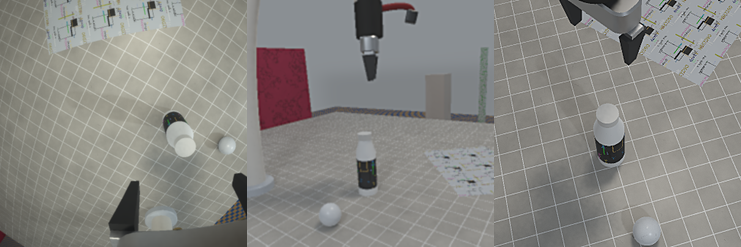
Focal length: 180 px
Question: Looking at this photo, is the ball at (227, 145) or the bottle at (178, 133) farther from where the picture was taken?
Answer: the ball

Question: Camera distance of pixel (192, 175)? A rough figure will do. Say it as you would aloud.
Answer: forty centimetres

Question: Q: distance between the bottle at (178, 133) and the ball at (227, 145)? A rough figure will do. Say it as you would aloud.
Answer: sixteen centimetres

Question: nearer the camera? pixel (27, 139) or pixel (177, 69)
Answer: pixel (177, 69)

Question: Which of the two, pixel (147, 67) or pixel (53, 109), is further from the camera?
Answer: pixel (53, 109)

